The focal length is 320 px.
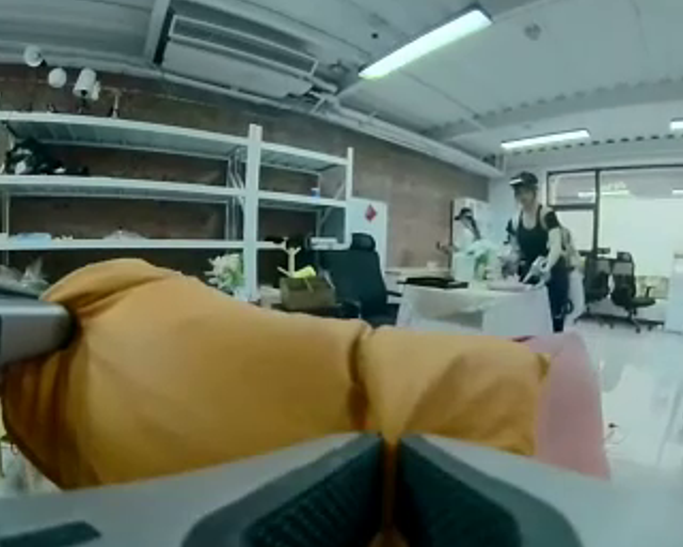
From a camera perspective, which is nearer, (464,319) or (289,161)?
(464,319)

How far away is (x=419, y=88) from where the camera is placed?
3.295 m

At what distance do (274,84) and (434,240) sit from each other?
305.7 centimetres

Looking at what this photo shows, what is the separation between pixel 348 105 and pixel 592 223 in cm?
382.5

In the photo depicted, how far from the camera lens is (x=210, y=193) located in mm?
2450

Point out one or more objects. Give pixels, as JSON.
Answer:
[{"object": "orange pillow", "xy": [223, 360]}]

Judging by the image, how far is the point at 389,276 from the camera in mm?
3538

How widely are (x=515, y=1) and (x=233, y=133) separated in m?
2.671

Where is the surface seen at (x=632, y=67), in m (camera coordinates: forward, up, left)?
(1.989, 2.007, -2.687)

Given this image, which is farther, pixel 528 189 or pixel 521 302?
pixel 528 189

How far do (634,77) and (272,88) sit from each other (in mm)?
3682

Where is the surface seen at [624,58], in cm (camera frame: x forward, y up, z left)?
(192.2, 200.4, -249.7)

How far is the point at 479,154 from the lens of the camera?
15.495 feet

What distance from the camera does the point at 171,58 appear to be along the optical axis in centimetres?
231.7

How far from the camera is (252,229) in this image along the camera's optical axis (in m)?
2.624

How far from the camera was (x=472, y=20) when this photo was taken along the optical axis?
1.621 meters

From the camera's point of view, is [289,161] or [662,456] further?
[289,161]

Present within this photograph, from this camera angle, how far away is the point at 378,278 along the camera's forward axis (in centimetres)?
261.2
